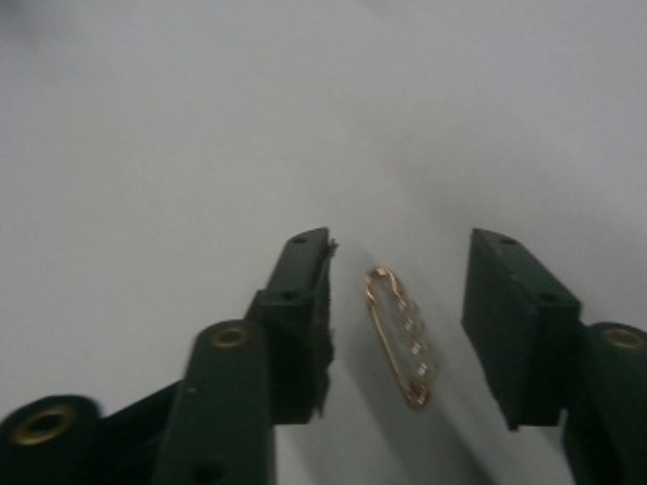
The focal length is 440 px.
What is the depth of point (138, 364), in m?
0.122
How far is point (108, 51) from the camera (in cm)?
19.0
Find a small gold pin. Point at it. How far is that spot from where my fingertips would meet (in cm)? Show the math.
Where the fingertips would meet: at (390, 267), depth ≈ 11.2 cm
Small gold pin: at (397, 334), depth ≈ 11.7 cm
Forward = object depth − fingertip depth = 11.7 − 11.2 = 0.5 cm
Right of the fingertips ≈ 0.2 cm
Down from the fingertips ≈ 1.8 cm
Straight-line distance = √(forward² + right² + down²) = √(0.5² + 0.2² + 1.8²) = 1.9 cm
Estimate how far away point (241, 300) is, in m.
0.127
